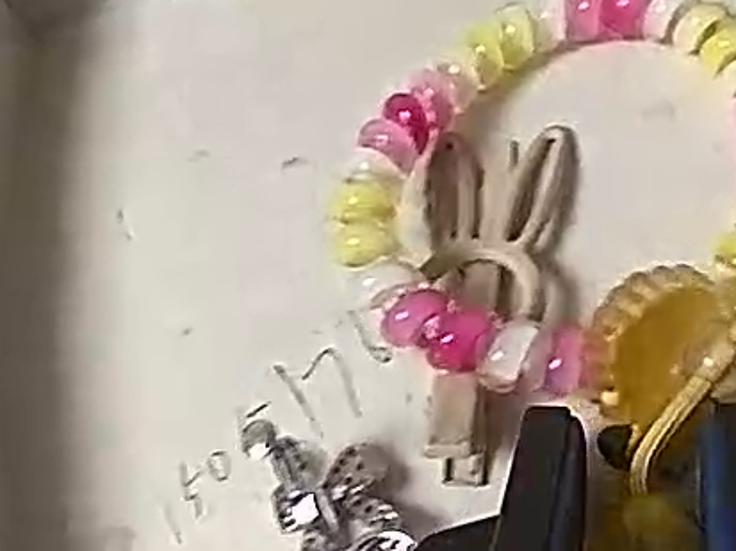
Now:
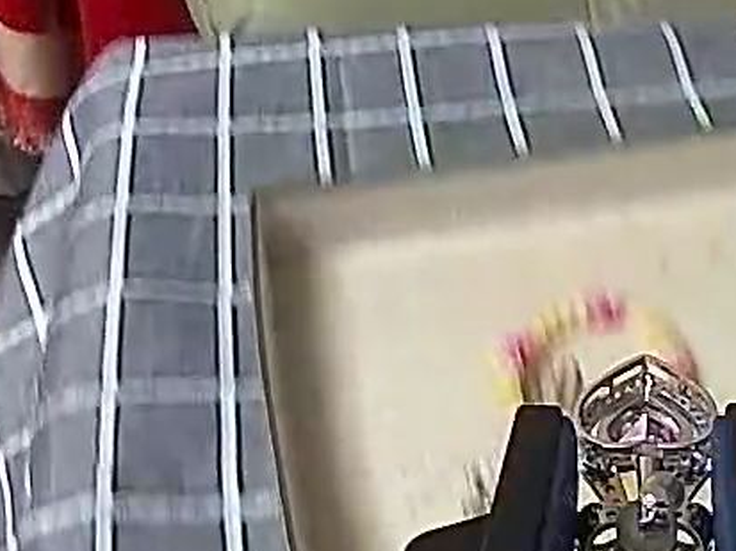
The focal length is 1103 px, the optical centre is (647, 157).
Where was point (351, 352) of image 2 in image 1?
[123, 166]
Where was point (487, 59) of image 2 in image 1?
out of view
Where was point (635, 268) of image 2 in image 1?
out of view
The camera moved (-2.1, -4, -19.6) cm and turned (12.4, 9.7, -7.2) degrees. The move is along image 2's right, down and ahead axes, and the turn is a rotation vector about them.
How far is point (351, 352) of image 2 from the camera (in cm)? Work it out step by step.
Same point in image 1: (123, 166)
Lens distortion: too large to triangulate
Estimated depth ≈ 34.7 cm
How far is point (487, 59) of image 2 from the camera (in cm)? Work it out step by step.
Same point in image 1: out of view, so can't triangulate
Estimated depth ≈ 47.4 cm
